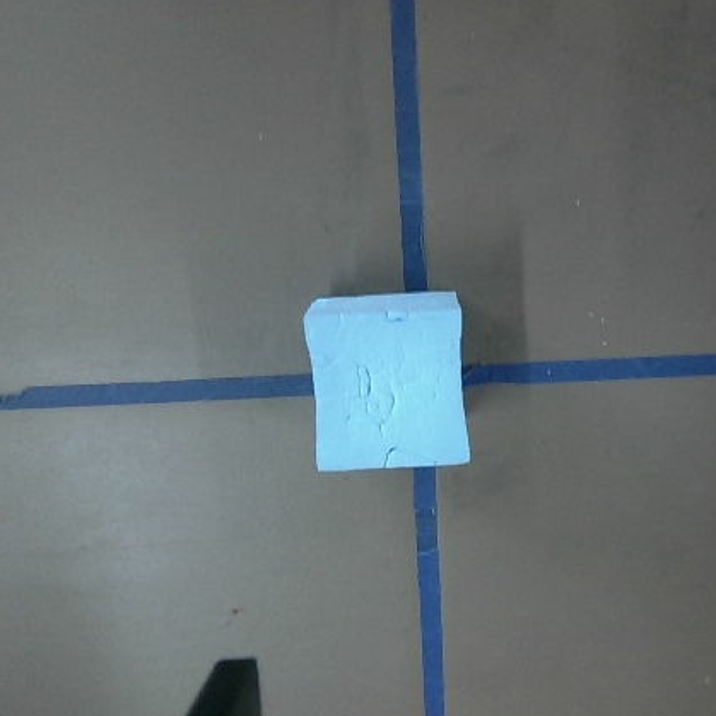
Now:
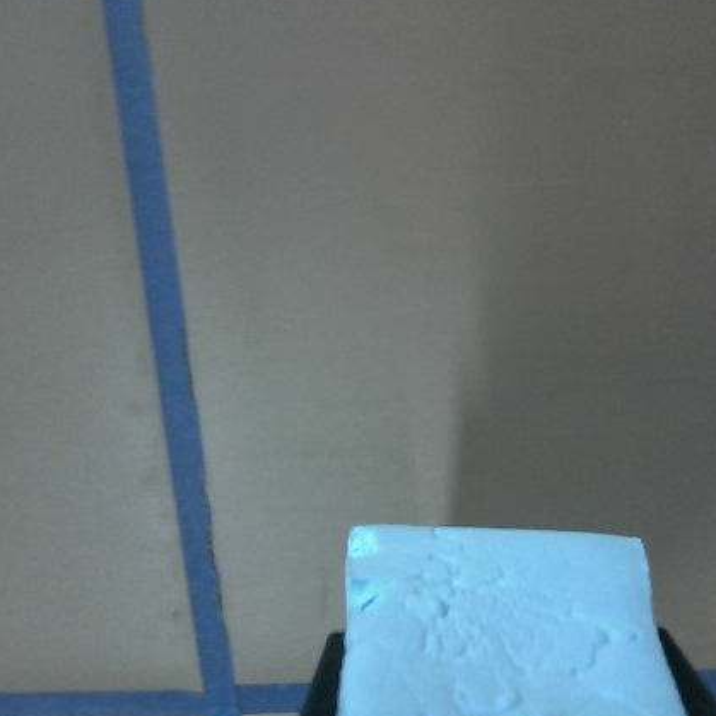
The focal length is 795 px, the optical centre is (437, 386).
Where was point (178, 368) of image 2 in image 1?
out of view
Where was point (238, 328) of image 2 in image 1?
out of view
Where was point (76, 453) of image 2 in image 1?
out of view
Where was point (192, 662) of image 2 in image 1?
out of view
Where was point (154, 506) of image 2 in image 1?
out of view
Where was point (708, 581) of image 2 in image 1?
[186, 319]
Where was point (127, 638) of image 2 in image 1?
out of view
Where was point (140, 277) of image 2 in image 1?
out of view
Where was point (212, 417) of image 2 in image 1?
out of view
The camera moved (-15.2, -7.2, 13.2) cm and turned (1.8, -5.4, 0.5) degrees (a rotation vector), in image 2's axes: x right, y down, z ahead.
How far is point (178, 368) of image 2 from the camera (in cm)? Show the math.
Same point in image 1: out of view, so can't triangulate
Estimated depth ≈ 21.7 cm
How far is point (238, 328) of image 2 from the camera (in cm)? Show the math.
Same point in image 1: out of view, so can't triangulate
Estimated depth ≈ 21.4 cm
